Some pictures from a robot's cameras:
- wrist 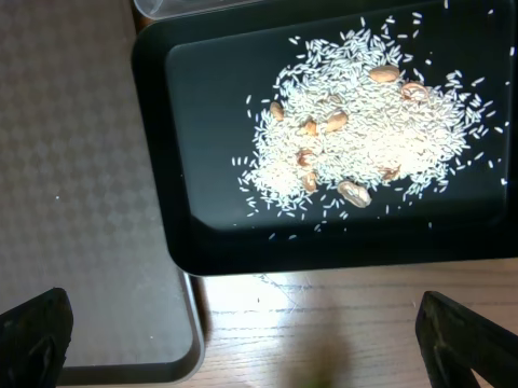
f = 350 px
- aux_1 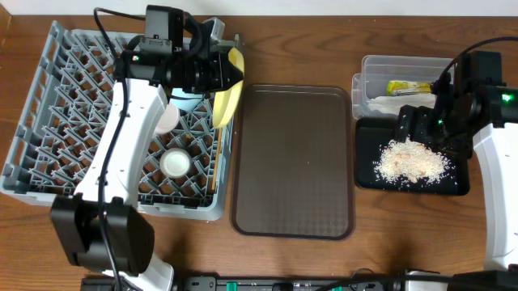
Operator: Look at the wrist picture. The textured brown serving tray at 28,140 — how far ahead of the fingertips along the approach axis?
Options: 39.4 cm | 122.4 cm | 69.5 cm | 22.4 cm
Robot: 22.4 cm
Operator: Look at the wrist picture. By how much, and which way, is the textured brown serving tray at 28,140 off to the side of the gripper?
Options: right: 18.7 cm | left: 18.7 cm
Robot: left: 18.7 cm
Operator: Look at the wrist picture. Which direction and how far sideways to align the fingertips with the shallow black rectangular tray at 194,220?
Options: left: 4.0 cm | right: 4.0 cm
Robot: left: 4.0 cm
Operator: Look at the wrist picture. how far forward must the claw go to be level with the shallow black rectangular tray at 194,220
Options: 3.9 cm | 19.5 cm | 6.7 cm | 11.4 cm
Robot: 19.5 cm
